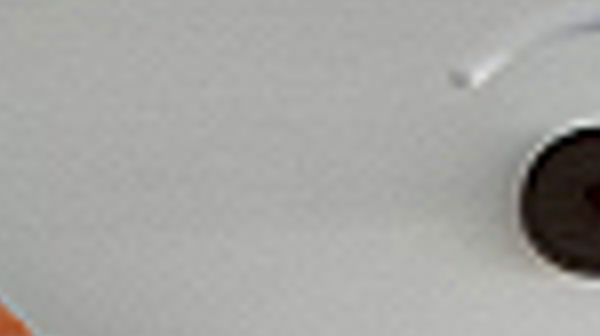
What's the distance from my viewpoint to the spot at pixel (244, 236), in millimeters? 261 mm
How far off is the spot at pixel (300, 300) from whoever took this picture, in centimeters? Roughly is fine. 25 cm
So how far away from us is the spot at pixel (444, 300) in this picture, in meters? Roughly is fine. 0.24 m
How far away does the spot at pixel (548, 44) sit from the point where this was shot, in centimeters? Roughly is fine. 26 cm
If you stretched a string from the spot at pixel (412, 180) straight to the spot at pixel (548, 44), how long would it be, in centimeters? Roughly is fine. 7 cm
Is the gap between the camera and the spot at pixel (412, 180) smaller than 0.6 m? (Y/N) Y
